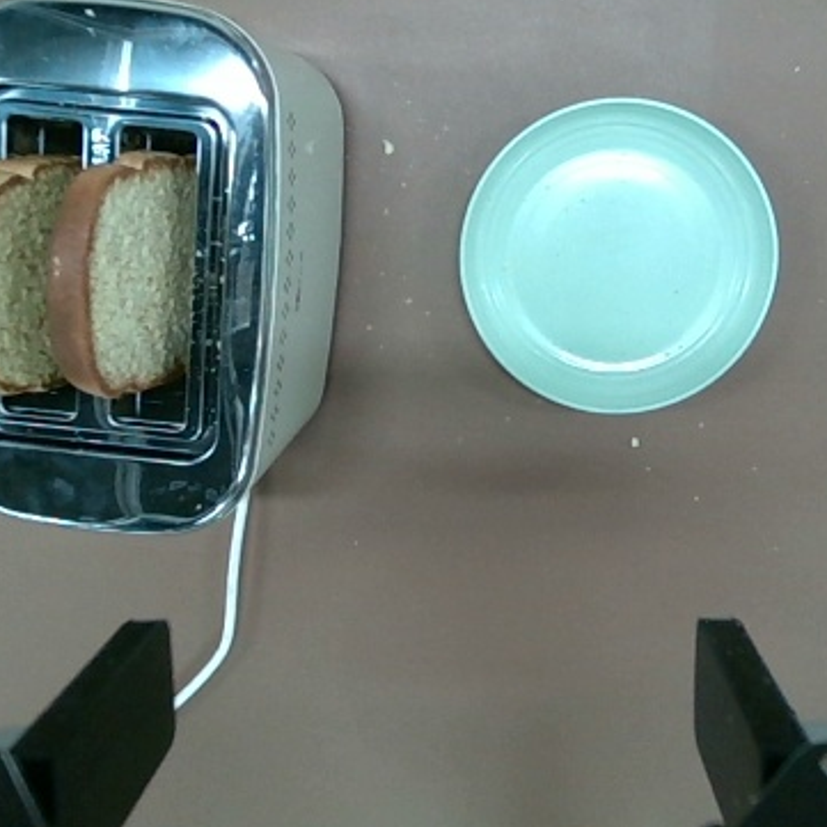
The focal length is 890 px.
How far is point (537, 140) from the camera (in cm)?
55.2
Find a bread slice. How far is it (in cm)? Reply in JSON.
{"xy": [122, 260], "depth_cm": 37.6}
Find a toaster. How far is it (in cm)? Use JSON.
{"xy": [97, 74], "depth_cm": 38.8}
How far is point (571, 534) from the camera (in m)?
0.61
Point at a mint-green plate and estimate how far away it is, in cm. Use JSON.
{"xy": [619, 253], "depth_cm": 57.3}
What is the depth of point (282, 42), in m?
0.56
